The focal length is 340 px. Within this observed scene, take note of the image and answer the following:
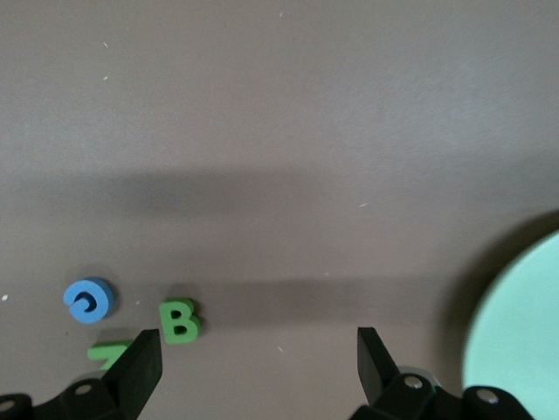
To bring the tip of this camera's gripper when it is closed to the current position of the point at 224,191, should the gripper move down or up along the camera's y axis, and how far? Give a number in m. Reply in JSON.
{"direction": "up", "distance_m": 0.073}

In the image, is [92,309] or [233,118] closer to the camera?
[233,118]

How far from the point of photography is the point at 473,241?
22.2 cm

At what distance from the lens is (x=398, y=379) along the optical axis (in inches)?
4.22

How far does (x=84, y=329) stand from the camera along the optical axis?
0.247 metres

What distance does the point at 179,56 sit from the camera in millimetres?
214

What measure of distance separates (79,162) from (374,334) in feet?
0.699

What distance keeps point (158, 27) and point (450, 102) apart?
0.190 m

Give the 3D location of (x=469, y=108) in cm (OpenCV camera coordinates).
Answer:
(11.8, -6.5, 21.0)

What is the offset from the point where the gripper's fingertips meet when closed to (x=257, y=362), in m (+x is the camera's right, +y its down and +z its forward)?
(-0.007, 0.050, 0.080)

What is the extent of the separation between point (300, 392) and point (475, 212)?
0.176m

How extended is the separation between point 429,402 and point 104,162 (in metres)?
0.225

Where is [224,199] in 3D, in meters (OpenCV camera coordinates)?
(-0.038, -0.008, 0.226)

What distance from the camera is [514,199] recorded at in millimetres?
217

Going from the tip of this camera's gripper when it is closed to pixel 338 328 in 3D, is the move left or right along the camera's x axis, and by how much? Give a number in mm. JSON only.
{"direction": "right", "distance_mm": 51}

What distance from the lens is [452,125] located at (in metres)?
0.212

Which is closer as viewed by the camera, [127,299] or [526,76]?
[526,76]

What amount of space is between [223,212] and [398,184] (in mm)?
117

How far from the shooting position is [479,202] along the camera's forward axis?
0.218 metres

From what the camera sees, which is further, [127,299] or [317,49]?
[127,299]

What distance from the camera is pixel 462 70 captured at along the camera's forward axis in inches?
8.13

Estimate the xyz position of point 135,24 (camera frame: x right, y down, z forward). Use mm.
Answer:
(-92, -118, 212)

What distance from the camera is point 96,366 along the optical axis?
0.252 meters

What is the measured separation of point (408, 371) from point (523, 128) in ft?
0.572

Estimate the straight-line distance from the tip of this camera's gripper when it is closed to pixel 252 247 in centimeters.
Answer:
7.6
